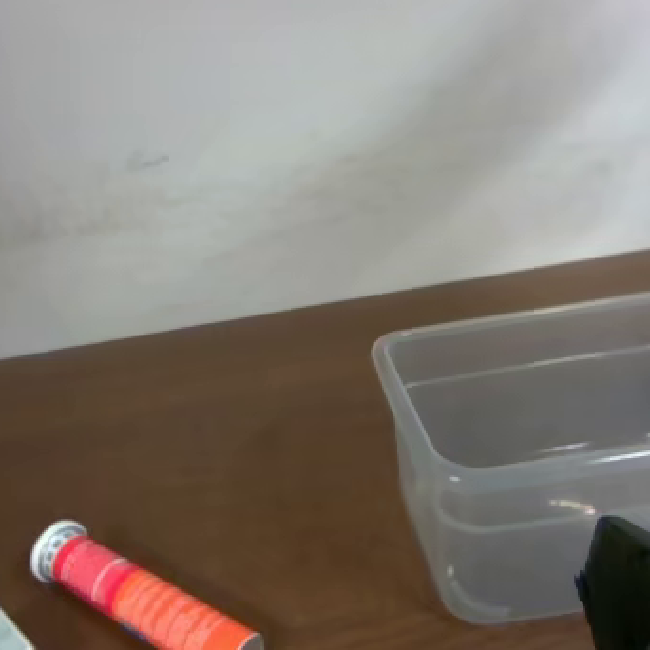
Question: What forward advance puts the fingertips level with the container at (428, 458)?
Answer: 13.4 cm

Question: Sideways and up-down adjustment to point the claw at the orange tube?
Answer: 6.9 cm left, 17.0 cm down

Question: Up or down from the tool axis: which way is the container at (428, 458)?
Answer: down

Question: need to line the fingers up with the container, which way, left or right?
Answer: right

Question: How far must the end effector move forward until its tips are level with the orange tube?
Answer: 13.6 cm

